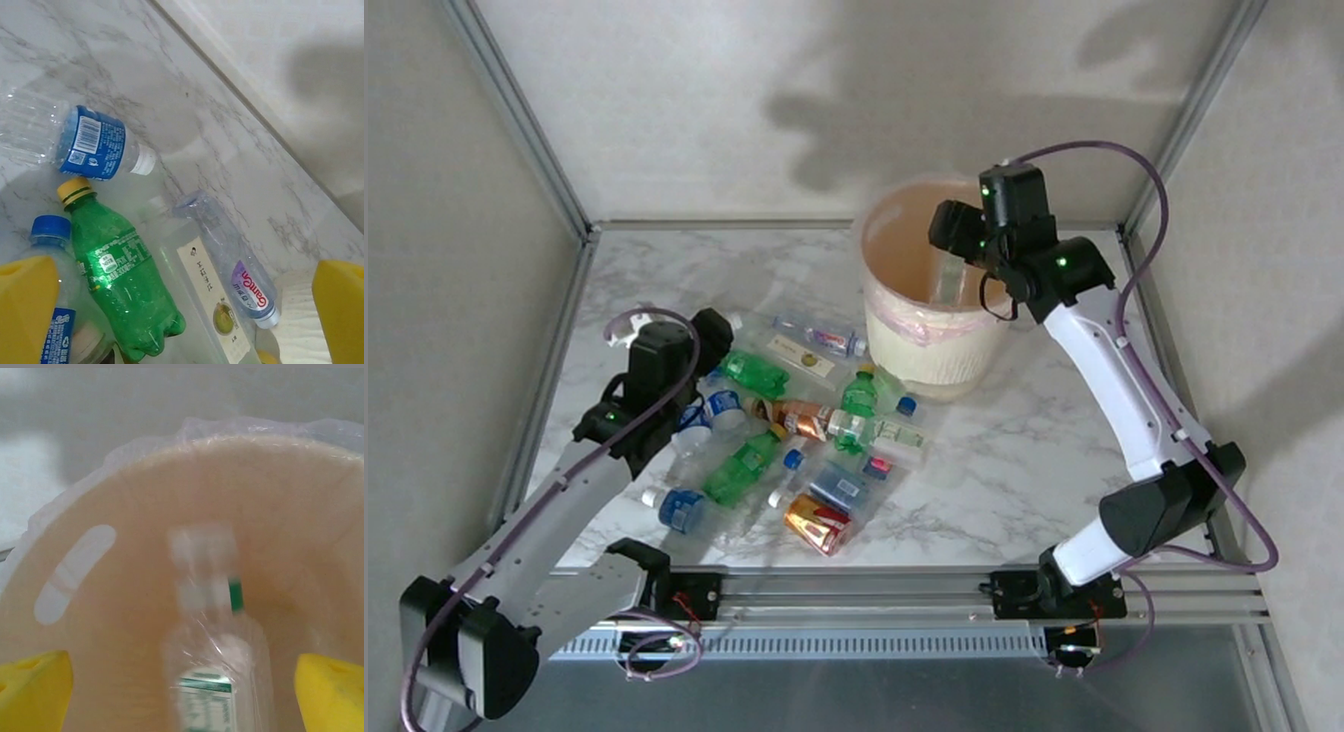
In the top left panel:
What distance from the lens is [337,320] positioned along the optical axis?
81 mm

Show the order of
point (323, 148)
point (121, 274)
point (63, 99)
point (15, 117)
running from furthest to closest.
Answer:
point (323, 148) → point (63, 99) → point (15, 117) → point (121, 274)

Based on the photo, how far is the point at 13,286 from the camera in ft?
0.242

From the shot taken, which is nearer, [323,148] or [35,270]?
[35,270]

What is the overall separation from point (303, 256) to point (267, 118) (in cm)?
25.9

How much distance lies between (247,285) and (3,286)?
0.973 ft

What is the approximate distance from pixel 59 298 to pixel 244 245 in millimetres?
206

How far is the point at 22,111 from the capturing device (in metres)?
0.286

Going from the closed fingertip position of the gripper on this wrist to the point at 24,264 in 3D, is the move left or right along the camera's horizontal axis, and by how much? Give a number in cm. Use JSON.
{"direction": "left", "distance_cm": 4.7}

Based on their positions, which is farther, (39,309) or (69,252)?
(69,252)

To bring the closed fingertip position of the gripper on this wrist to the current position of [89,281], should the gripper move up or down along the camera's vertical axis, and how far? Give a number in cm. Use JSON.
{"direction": "down", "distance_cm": 5.1}

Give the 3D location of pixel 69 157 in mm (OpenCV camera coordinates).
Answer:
(-95, -21, 250)

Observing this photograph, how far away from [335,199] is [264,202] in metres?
0.267

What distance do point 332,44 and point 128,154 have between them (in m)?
0.361

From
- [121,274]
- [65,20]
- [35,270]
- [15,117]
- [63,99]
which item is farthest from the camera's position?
[65,20]

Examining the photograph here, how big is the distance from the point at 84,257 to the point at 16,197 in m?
0.085

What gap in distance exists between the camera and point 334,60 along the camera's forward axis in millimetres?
453

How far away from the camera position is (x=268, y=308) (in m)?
0.337

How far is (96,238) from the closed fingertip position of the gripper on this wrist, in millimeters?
161

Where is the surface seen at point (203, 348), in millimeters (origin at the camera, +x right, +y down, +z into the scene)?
(20, 155, 276)

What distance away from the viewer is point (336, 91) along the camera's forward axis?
48.7cm

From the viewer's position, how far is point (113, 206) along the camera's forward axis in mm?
314

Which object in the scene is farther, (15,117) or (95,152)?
(15,117)

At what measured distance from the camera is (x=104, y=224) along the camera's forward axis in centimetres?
24.9

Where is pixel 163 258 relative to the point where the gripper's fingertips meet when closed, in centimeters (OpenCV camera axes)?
(-1.8, 4.2, 18.1)

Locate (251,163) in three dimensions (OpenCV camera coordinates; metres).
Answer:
(0.114, -0.031, 0.489)

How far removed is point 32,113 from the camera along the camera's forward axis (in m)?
0.291
